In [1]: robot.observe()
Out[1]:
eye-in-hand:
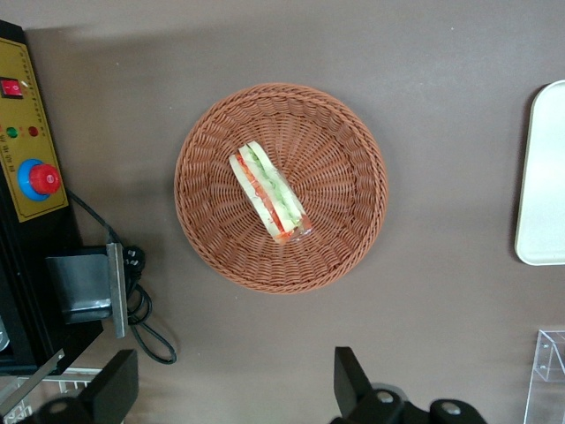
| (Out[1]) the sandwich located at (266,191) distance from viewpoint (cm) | 42.9 |
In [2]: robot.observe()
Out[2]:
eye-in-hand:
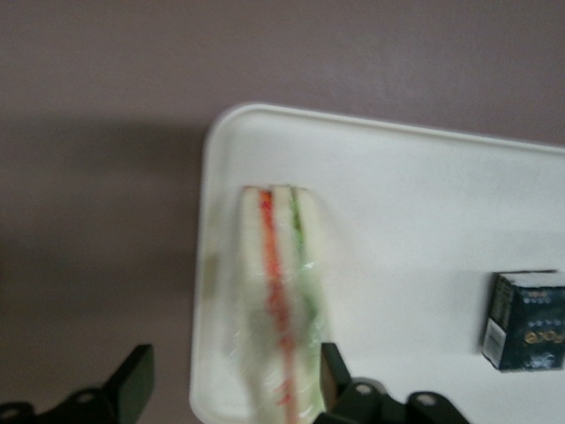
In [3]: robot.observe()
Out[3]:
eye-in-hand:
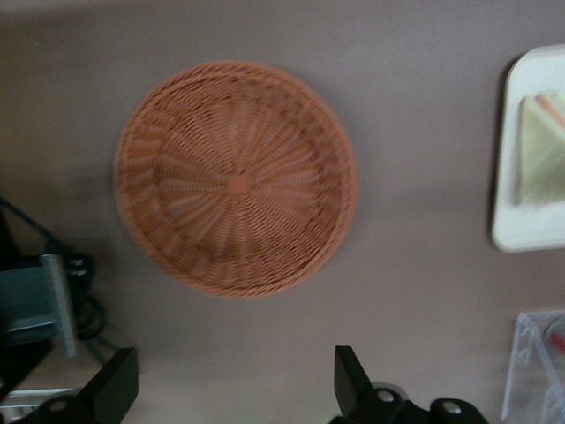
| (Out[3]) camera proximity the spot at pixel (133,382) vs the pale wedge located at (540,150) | spot at pixel (133,382) |
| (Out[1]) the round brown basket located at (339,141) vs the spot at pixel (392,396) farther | round brown basket located at (339,141) |
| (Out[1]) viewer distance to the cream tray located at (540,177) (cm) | 48.3 |
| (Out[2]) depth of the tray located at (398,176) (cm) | 24.5 |
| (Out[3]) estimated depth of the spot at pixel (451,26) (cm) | 41.2 |
